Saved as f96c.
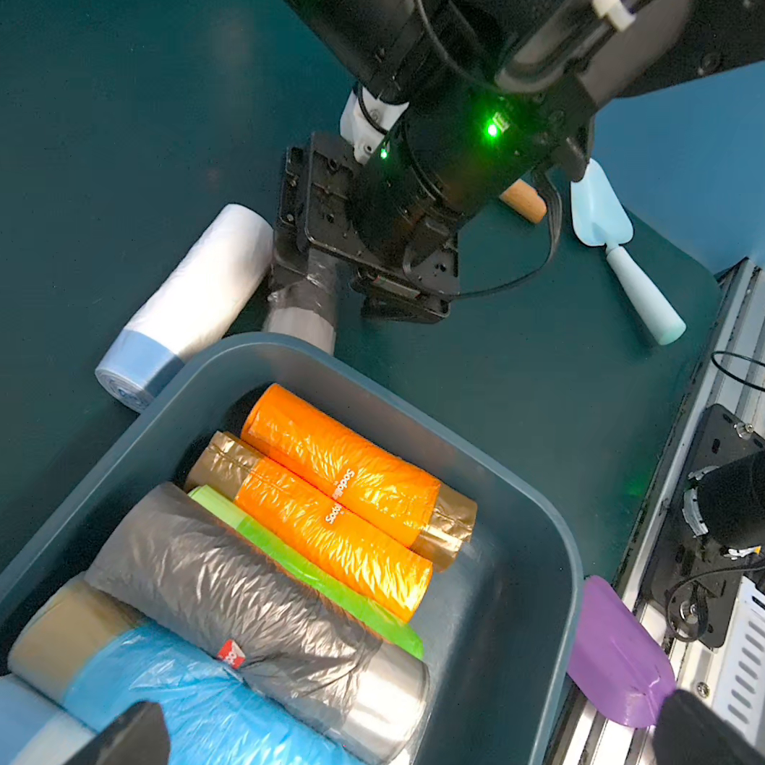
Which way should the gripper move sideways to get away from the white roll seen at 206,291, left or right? right
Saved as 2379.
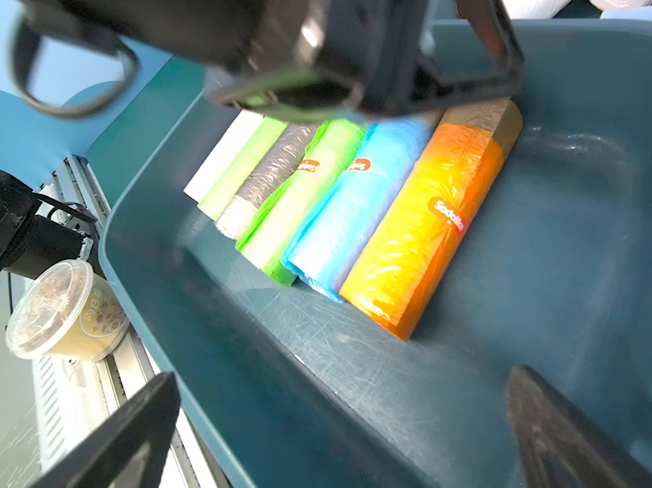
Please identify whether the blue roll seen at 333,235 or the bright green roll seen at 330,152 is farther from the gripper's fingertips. bright green roll
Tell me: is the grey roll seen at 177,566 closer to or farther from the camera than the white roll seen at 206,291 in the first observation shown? closer
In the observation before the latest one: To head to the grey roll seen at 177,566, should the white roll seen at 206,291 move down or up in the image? down
